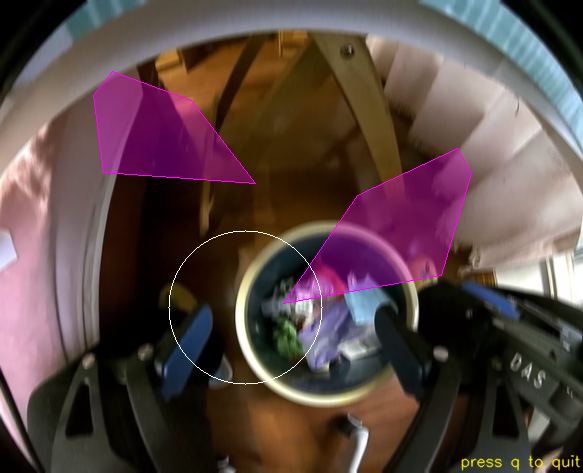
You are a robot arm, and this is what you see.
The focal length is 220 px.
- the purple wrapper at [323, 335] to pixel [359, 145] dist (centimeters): 60.1
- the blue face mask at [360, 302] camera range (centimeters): 31.3
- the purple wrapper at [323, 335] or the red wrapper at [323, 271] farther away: red wrapper
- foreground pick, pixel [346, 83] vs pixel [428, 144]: pixel [346, 83]
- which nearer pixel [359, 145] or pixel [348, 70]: pixel [348, 70]
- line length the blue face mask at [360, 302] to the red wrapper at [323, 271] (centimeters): 8.8
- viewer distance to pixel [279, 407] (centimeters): 42.8
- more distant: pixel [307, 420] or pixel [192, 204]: pixel [192, 204]
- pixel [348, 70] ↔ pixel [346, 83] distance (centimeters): 1.4
